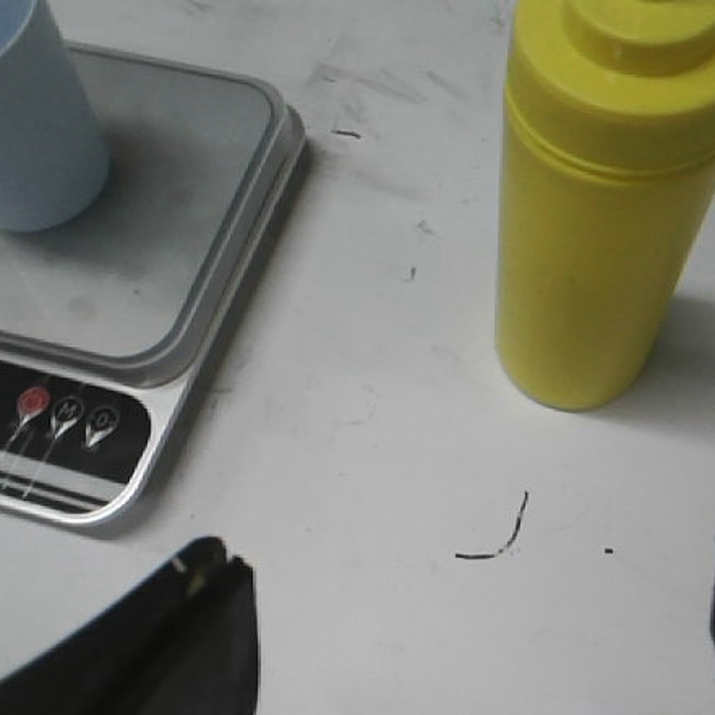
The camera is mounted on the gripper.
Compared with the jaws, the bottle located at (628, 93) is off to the right.
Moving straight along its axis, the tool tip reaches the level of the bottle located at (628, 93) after 93mm.
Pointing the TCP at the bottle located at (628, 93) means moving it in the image up.
